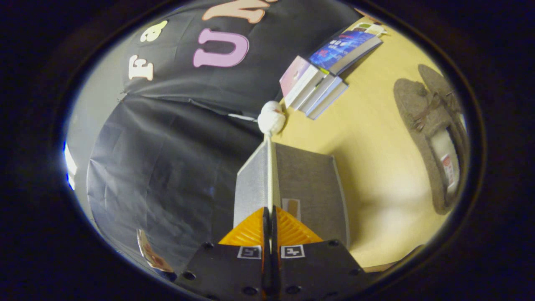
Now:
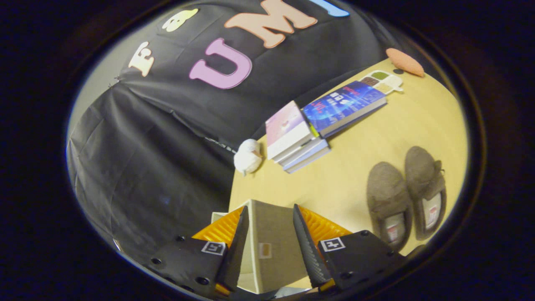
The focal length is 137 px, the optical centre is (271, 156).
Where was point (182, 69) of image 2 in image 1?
[184, 62]
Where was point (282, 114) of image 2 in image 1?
[291, 68]
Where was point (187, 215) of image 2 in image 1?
[223, 191]
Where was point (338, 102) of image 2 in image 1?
[338, 45]
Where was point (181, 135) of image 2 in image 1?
[204, 118]
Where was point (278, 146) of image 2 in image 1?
[293, 92]
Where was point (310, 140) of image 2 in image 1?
[323, 79]
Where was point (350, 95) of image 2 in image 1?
[346, 39]
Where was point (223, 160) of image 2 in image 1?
[252, 131]
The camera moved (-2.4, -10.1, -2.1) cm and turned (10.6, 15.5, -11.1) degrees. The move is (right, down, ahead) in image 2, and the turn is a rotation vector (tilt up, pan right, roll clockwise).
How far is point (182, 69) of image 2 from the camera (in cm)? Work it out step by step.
Same point in image 1: (184, 62)
Lens distortion: too large to triangulate
Estimated depth ≈ 52.6 cm
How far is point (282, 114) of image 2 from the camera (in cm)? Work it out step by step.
Same point in image 1: (291, 68)
Lens distortion: too large to triangulate
Estimated depth ≈ 53.7 cm
